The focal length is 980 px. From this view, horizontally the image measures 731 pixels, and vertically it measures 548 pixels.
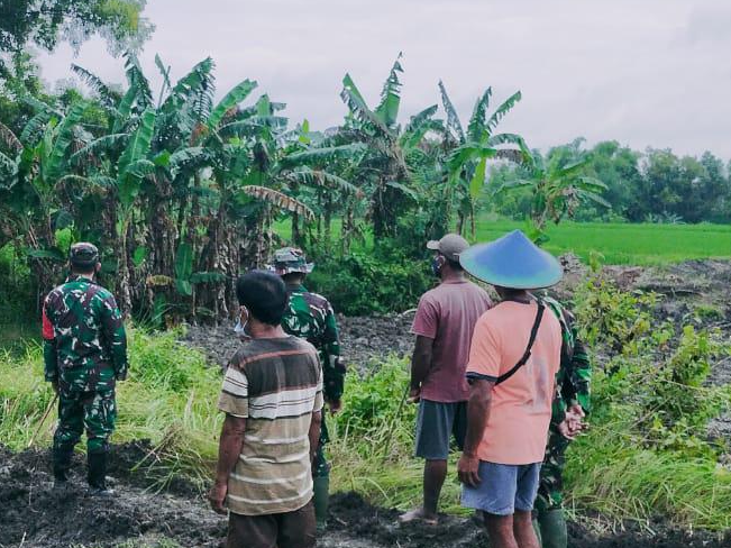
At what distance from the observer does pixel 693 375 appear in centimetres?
661

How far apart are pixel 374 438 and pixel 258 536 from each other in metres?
3.15

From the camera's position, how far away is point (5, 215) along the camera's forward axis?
15175mm

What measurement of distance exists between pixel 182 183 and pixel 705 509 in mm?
11082

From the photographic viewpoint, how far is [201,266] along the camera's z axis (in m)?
15.6

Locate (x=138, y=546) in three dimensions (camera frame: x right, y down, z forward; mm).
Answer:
(-1277, 1533, 5502)

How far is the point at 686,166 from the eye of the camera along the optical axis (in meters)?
67.0

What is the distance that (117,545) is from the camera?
5.51m

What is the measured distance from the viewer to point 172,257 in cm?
1534

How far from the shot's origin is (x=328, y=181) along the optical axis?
17.2 meters

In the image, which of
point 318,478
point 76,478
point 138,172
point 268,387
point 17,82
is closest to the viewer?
point 268,387

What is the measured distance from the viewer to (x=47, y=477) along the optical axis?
21.7 feet

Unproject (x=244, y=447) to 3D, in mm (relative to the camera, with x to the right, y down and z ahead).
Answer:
(-490, 701, 3959)

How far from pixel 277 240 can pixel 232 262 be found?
1546 millimetres

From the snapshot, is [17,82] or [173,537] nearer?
[173,537]

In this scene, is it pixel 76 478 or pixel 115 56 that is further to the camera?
pixel 115 56

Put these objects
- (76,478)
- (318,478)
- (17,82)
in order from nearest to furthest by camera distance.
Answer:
(318,478)
(76,478)
(17,82)

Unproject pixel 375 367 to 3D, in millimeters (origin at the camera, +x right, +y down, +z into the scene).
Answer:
(114, 1078, 11286)

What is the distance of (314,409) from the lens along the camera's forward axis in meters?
4.22

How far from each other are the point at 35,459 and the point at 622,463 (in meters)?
4.09

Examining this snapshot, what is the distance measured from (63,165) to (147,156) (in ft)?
3.96

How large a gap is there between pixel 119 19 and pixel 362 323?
718cm

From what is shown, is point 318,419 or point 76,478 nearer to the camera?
point 318,419
